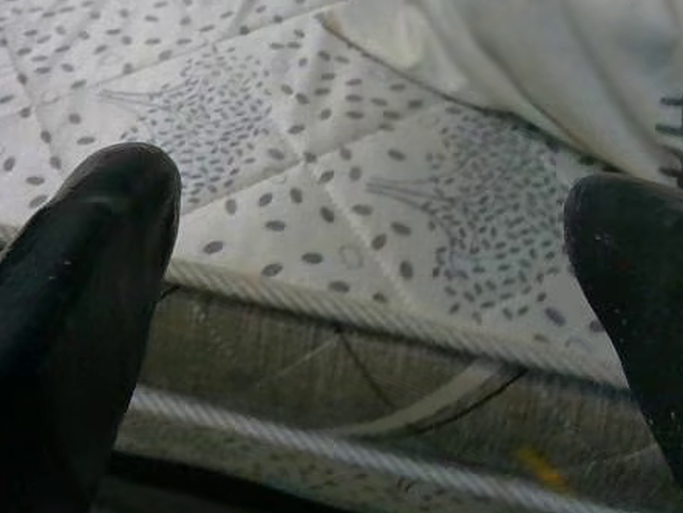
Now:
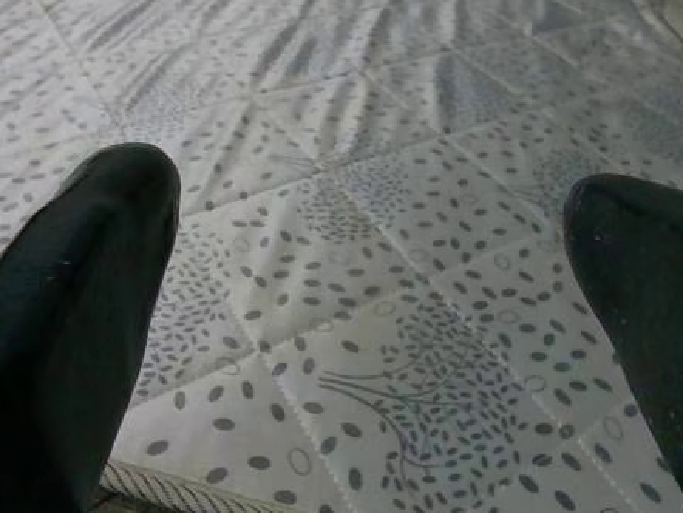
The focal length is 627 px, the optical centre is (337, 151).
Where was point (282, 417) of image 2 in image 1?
[331, 219]
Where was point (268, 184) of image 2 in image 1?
[303, 8]
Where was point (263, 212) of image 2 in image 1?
[299, 34]
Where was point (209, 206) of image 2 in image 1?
[244, 30]
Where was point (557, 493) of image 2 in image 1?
hidden
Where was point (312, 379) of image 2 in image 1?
[360, 185]
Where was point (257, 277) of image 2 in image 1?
[298, 94]
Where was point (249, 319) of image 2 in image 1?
[293, 132]
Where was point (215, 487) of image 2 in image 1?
[272, 279]
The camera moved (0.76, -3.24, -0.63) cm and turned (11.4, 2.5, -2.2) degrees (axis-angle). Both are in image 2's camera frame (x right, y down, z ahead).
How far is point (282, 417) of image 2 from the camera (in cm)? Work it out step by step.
Match in image 1: (331, 219)
Lens distortion: small
Without the rotation = (331, 219) rotated by (-11.4, -2.5, 2.2) degrees = (297, 349)
Parallax in y = 349 - 417 = -68 px
Pixels from centre = 349 - 151 = 198 px
Depth = (focal length * move down - pixels from centre * move ahead) / parallax = (627 * (-3.24) - 198 * (-0.63)) / (-68) = (-2031.48 - (-124.74)) / (-68) = -1906.74 / (-68) = 28.0 cm
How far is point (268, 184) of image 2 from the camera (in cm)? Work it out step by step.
Match in image 1: (303, 8)
Lens distortion: small
Without the rotation = (303, 8) rotated by (-11.4, -2.5, 2.2) degrees = (280, 133)
Parallax in y = 133 - 184 = -51 px
Pixels from centre = 133 - 151 = -18 px
Depth = (focal length * move down - pixels from centre * move ahead) / parallax = (627 * (-3.24) - (-18) * (-0.63)) / (-51) = (-2031.48 - 11.34) / (-51) = -2042.82 / (-51) = 40.1 cm
